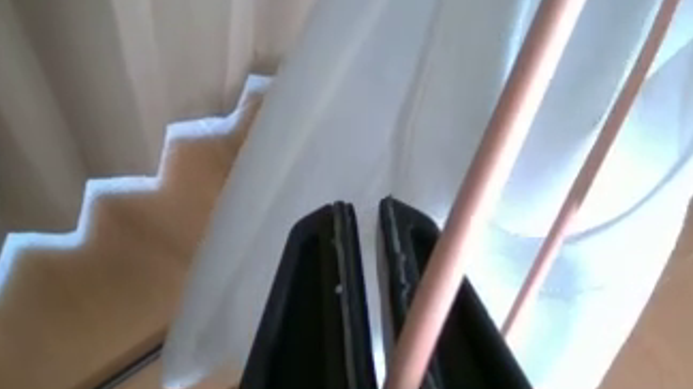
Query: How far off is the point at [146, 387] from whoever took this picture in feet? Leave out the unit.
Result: 3.8
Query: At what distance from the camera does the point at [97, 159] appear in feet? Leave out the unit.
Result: 4.1
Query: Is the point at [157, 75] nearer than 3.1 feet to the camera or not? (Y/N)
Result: N
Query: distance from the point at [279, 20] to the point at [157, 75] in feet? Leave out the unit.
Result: 0.8
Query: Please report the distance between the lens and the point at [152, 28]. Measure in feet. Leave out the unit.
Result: 3.7
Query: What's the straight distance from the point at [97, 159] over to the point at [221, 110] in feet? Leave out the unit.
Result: 0.8
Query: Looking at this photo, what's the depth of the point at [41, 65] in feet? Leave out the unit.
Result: 3.4
